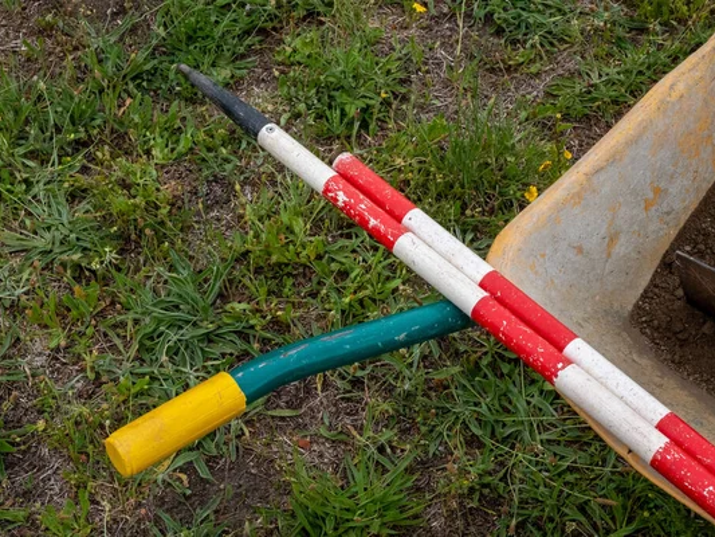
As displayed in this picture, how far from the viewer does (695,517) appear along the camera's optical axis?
2.20 meters

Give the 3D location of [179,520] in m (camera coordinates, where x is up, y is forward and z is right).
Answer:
(-0.56, 2.21, -0.40)

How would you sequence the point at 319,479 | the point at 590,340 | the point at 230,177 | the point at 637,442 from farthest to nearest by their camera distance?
the point at 230,177 → the point at 319,479 → the point at 590,340 → the point at 637,442

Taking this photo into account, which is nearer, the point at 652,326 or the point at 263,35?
the point at 652,326

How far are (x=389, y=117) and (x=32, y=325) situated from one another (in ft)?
3.72

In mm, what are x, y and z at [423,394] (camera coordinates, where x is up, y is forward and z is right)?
(-301, 2394, 158)

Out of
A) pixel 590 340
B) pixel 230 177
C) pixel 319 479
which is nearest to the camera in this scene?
pixel 590 340

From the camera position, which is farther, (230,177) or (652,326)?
(230,177)

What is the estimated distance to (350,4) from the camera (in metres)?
2.99

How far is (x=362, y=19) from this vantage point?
2.99 metres

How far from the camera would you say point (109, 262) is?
2.56 meters

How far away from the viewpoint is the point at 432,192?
2639 mm

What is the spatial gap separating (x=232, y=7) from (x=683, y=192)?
4.92ft

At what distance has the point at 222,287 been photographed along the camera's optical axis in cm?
253

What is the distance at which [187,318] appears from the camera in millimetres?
2459

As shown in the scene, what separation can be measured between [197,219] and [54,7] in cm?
91

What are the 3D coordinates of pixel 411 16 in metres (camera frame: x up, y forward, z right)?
(0.77, 3.05, 0.16)

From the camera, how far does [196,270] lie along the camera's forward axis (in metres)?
2.56

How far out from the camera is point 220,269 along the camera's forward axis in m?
2.53

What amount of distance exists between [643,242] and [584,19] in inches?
47.6

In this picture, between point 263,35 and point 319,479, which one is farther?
point 263,35

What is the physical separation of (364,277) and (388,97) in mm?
629

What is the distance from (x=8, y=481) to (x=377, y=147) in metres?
1.30
